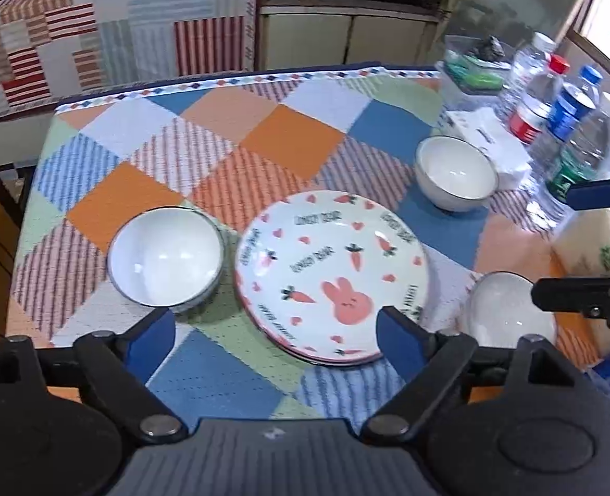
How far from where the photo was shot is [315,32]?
1.299m

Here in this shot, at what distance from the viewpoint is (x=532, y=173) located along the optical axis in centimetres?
52.9

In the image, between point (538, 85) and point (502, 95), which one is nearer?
point (538, 85)

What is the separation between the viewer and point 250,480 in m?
0.049

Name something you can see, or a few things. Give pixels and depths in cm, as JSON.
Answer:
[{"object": "tissue pack", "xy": [486, 140], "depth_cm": 53.9}, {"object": "checked cloth", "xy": [215, 150], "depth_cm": 54.2}]

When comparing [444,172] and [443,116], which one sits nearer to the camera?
[444,172]

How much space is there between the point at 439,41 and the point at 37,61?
1.522m

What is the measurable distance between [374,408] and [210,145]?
416 mm

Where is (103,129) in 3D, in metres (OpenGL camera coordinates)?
(-0.322, 0.188, -0.548)

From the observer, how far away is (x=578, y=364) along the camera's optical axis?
1.314ft

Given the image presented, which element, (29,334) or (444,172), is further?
(444,172)

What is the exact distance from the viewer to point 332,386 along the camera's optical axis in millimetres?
372

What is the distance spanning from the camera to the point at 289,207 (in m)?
0.440

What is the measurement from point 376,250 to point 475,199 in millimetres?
149

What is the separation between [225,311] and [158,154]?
26.9 centimetres

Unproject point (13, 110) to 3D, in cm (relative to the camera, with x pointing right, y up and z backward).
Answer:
(-114.2, 52.9, -114.9)

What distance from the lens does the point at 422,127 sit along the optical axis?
62.3 cm

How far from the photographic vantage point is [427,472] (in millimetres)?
53
